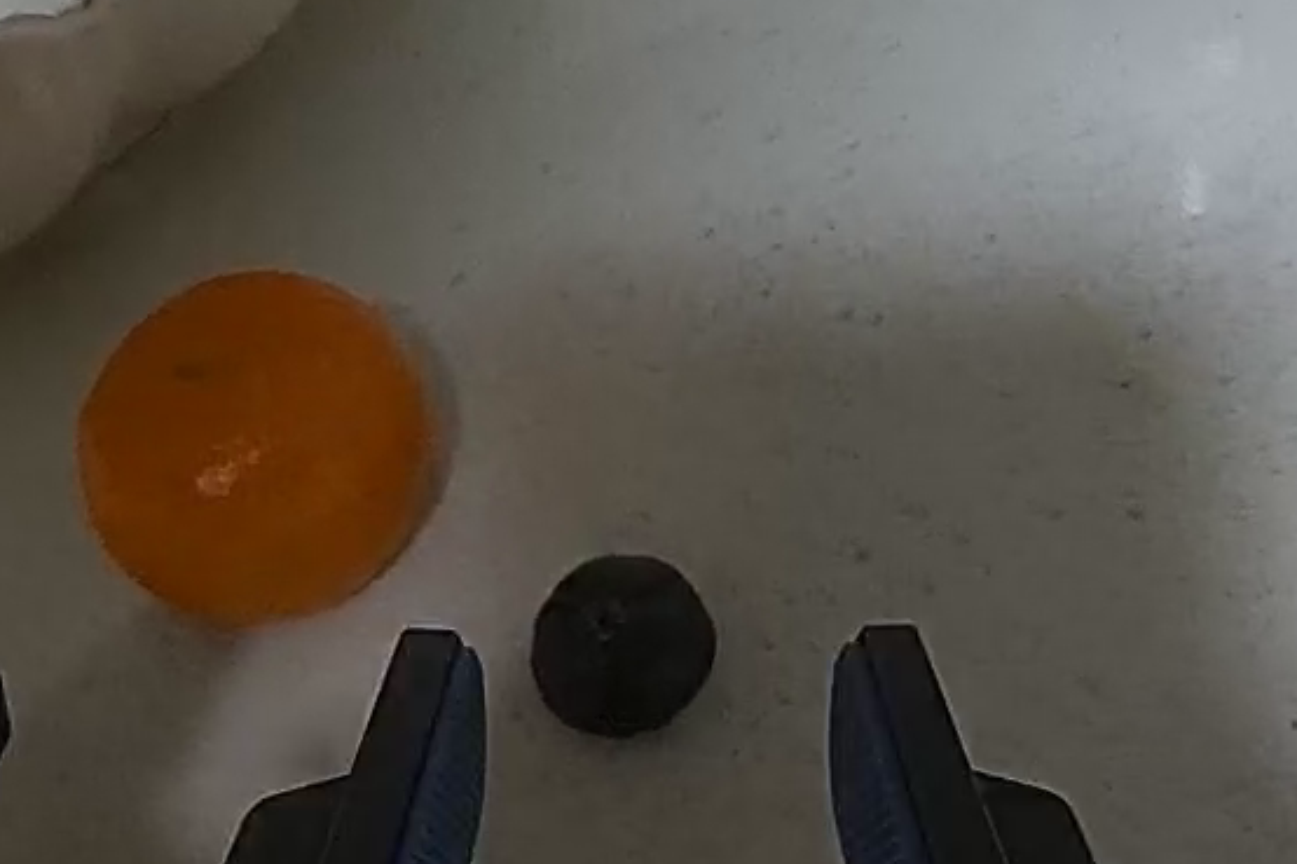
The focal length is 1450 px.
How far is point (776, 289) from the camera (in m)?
0.209
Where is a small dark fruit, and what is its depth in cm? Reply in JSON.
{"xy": [626, 645], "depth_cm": 16.3}
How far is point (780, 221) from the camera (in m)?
0.218
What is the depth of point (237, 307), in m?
0.176
